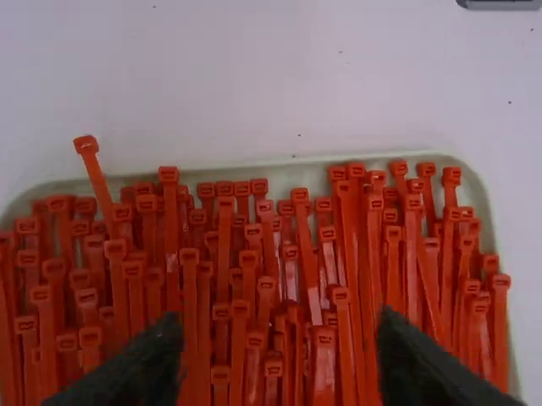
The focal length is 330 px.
Now determine: the spot at pixel column 226, row 185 or the spot at pixel column 165, row 336, which is farther from the camera?
[a] the spot at pixel column 226, row 185
[b] the spot at pixel column 165, row 336
Answer:
a
Now determine: the spot at pixel column 445, row 226 or the spot at pixel column 497, row 78, which is farther from the camera?
[a] the spot at pixel column 497, row 78
[b] the spot at pixel column 445, row 226
Answer:
a
Can you measure the spot at pixel column 165, row 336 to the spot at pixel column 497, row 78?
[a] 25 cm
[b] 13 cm
Answer:
a
